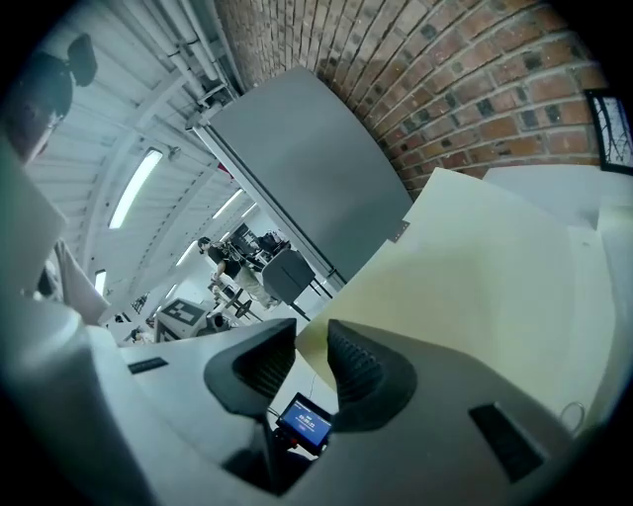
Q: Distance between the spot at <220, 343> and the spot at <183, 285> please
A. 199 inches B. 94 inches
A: A. 199 inches
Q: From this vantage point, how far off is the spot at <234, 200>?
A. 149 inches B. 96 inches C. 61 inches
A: A. 149 inches
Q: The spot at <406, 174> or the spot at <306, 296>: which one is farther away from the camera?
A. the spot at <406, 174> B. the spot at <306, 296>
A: B. the spot at <306, 296>
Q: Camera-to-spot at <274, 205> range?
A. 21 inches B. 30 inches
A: A. 21 inches
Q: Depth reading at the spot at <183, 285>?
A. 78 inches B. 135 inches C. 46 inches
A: B. 135 inches
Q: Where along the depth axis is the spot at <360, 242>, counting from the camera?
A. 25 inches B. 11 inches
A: A. 25 inches
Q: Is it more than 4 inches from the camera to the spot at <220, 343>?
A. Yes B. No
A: B. No
